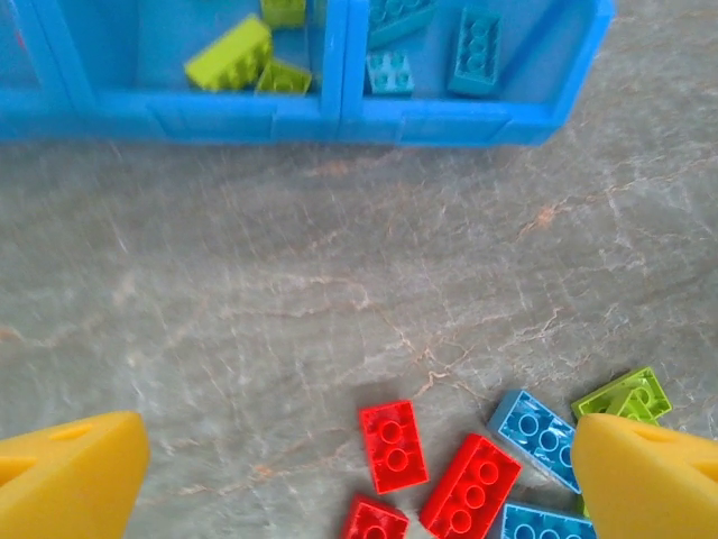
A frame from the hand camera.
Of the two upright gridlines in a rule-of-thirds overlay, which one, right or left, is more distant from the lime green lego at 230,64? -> Right
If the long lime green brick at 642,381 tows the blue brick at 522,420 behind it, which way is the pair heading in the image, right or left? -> Right
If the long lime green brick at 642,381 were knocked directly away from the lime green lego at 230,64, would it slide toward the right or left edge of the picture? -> Right
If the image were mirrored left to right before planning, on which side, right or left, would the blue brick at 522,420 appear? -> Left
